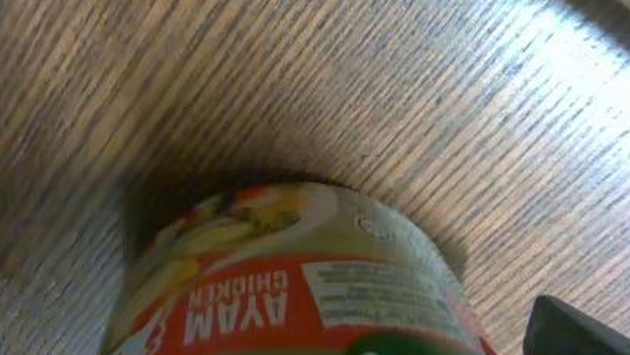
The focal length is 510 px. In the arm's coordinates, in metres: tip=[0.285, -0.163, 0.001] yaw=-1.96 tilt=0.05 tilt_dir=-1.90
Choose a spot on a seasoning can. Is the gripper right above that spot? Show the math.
Seasoning can: at (302, 313)
Where the gripper would land: (262, 281)
Gap right in the image: about 0.003 m
Gap up in the image: about 0.026 m, after correcting for the viewing angle (in raw pixels, the point is below the landing spot)
Image right, in the arm's axes = (cos(yaw), sin(yaw)) = (cos(-1.96), sin(-1.96)) = (-0.379, -0.925)
Image up, in the arm's axes = (-sin(yaw), cos(yaw)) = (0.925, -0.379)
Move = gap right * image right + gap up * image up = 0.003 * (-0.379, -0.925) + 0.026 * (0.925, -0.379) = (0.023, -0.013) m
Goal = tip + move = (0.285, -0.163) + (0.023, -0.013) = (0.308, -0.176) m
Length of the move = sqrt(0.023^2 + (-0.013)^2) = 0.026 m
Lined up (within 0.02 m)? 0.026 >= 0.02, so no
